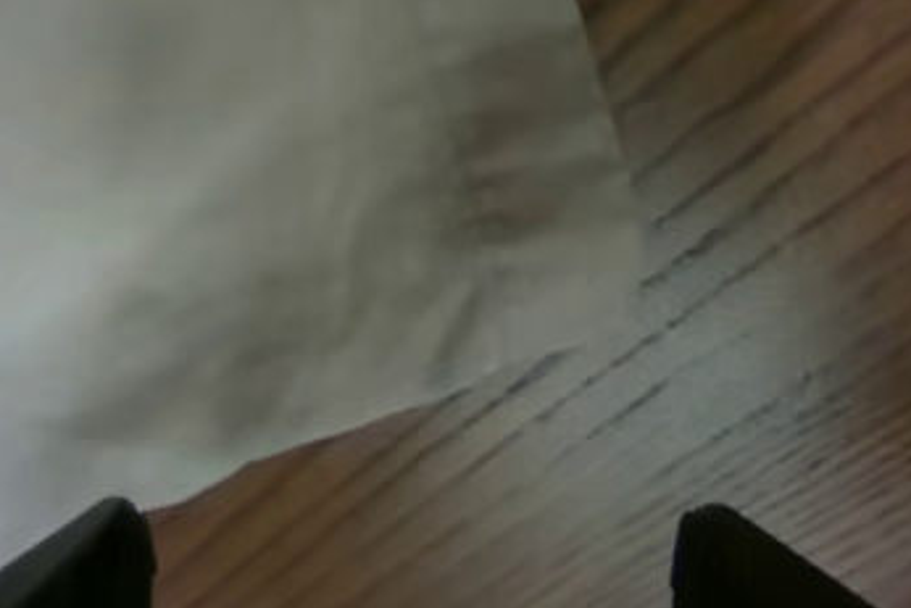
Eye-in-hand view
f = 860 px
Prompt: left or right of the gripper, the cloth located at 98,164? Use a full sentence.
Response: With the gripper as reference, the cloth located at 98,164 sits to the left.

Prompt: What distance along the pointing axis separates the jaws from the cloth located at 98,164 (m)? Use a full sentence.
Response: Along the gripper's pointing direction, the cloth located at 98,164 lies ahead of the fingertips by 0.08 m.

